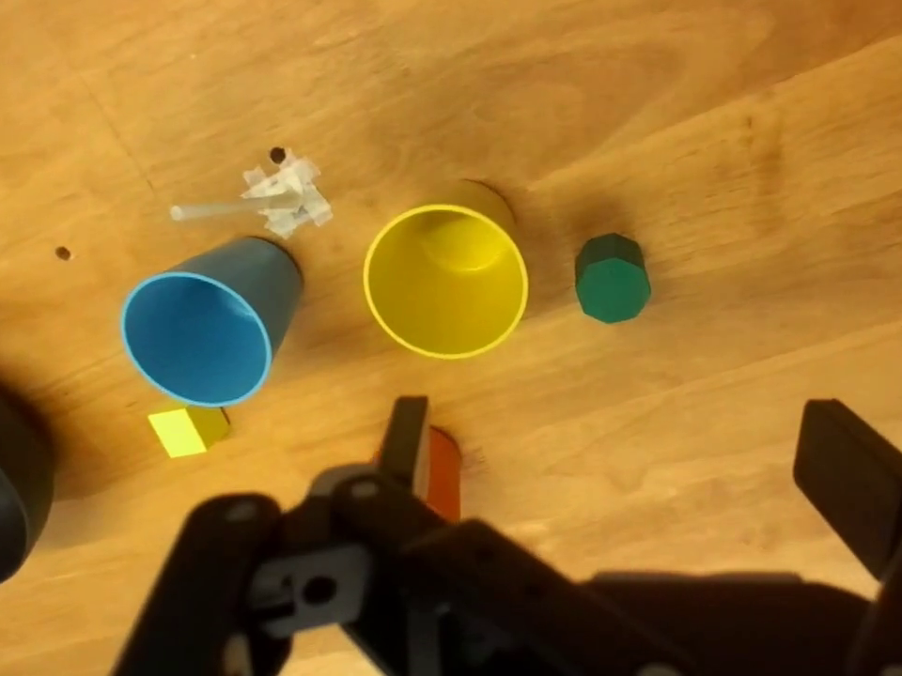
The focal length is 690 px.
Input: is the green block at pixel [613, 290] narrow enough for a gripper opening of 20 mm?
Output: no
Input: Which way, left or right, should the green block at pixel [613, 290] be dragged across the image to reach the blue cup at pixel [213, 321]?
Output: left
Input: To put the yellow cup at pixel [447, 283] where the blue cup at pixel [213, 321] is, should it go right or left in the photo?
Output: left
